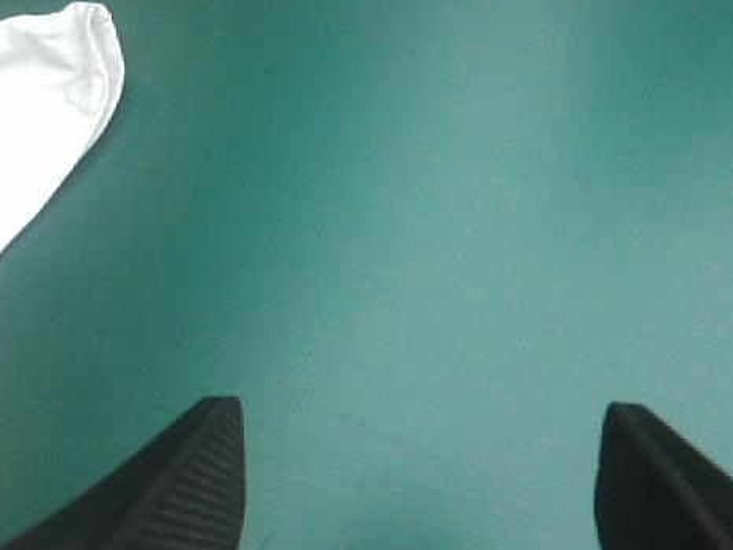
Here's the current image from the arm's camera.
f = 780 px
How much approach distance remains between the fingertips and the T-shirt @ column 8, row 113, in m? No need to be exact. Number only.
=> 0.29
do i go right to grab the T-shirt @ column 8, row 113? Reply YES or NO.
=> NO
